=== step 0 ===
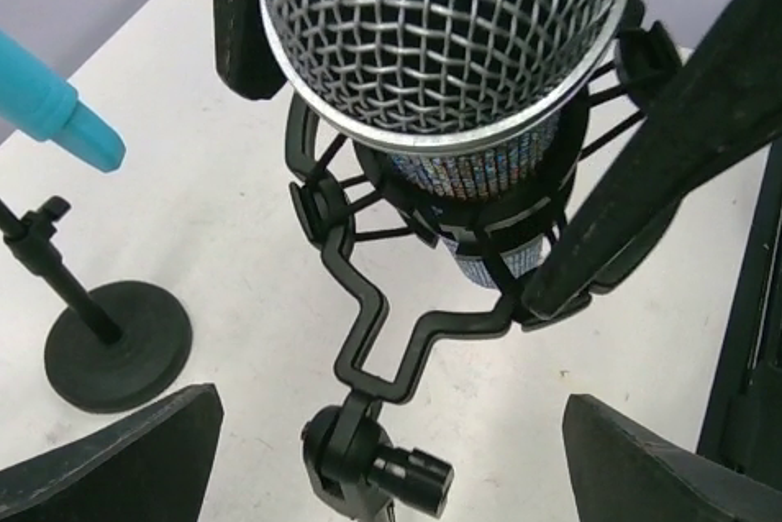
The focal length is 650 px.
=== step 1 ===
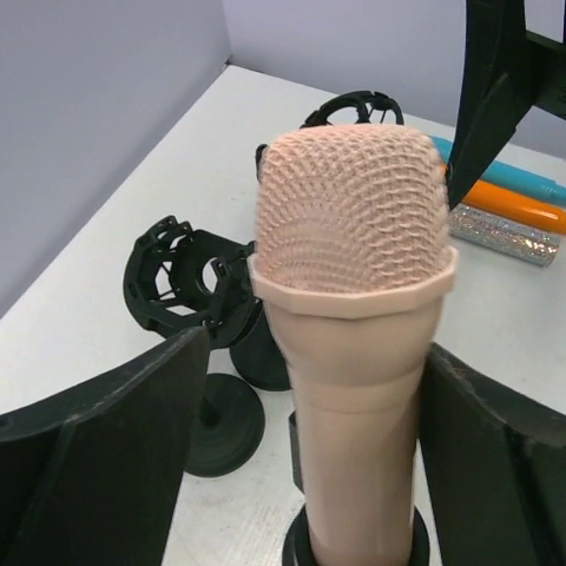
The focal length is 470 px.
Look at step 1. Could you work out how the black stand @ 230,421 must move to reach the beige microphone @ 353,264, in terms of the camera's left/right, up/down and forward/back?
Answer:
right: 4.0 in, then up: 5.8 in, then back: 15.4 in
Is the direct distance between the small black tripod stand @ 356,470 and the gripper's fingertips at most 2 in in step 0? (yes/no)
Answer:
yes
